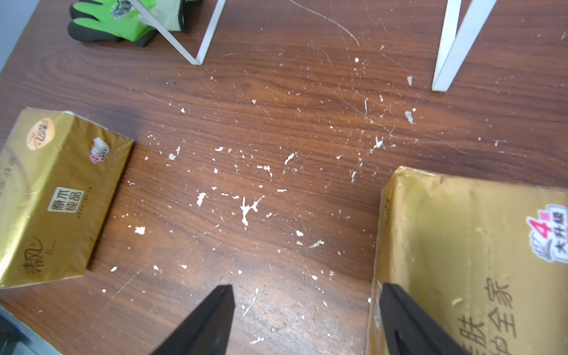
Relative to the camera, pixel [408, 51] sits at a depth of 8.5 inches.
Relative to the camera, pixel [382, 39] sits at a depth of 9.0 inches.
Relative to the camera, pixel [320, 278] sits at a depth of 7.6 inches.
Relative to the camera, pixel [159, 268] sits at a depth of 9.8 inches.
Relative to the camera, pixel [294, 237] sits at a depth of 8.2 inches.
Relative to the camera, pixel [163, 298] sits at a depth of 9.4 inches.
